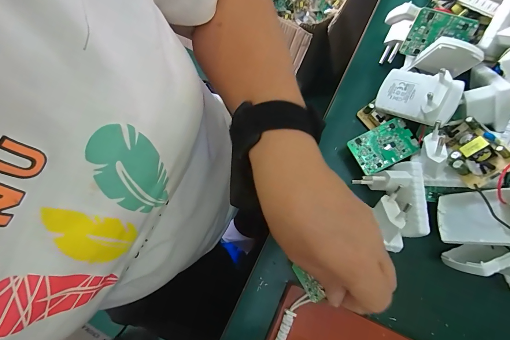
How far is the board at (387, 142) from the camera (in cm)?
24.6
